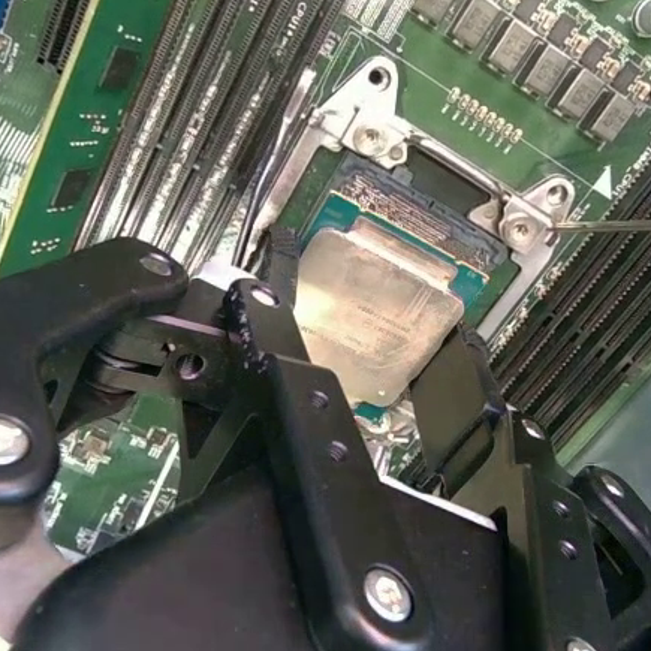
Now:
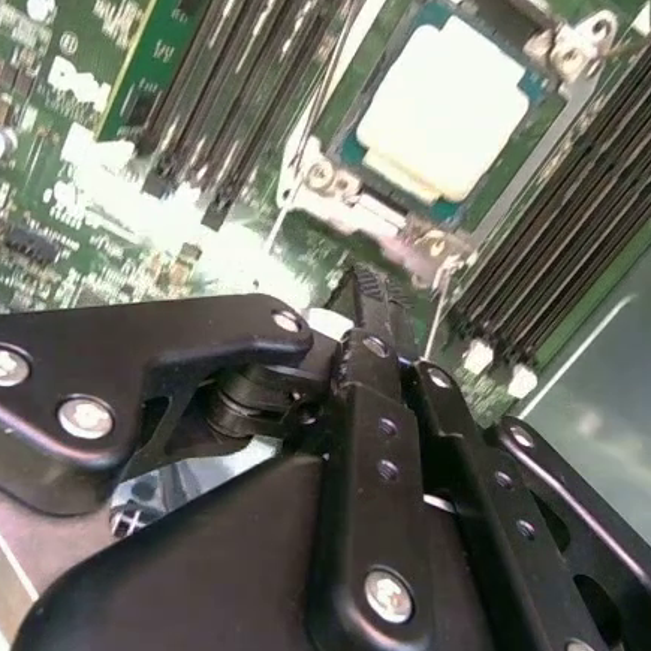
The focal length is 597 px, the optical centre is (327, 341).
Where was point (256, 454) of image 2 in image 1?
hidden
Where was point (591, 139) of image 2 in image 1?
[551, 309]
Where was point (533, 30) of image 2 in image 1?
[478, 198]
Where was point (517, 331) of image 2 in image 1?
hidden
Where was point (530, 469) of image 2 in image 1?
on the gripper
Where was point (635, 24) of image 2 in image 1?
[595, 188]
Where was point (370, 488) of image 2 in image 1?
on the gripper
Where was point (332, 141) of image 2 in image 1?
hidden
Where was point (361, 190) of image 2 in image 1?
hidden
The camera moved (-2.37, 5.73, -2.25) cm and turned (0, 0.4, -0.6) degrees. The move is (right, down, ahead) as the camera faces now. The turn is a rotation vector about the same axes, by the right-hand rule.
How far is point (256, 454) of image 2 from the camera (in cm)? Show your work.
In image 1: hidden, so can't triangulate
Estimated depth ≈ 26.6 cm
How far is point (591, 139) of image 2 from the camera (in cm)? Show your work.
In image 1: (551, 309)
Lens distortion: small
Without the rotation = (551, 309) rotated by (0, -0.4, 0.6) degrees = (547, 311)
Disparity in y = 311 − 139 = 172 px
Pixels from centre = 311 − 341 = -30 px
Depth = (focal length × move down − pixels from centre × move ahead) ÷ disparity = (597 × 5.73 − (-30) × (-2.25)) ÷ 172 = (3420.81 − 67.5) ÷ 172 = 3353.31 ÷ 172 = 19.5 cm
